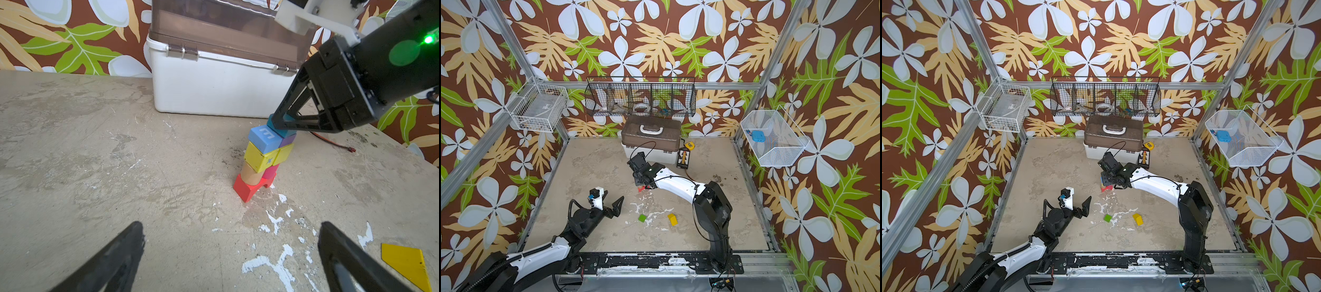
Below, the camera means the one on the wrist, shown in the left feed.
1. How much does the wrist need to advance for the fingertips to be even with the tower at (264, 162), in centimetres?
It's 11.9 centimetres.
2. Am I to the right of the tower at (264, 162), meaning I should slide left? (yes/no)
No.
